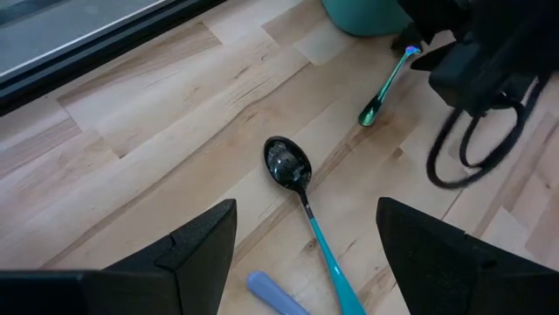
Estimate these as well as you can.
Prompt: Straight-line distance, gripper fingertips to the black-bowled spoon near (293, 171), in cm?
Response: 16.6 cm.

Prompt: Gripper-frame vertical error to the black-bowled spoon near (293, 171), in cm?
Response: 4.8 cm down.

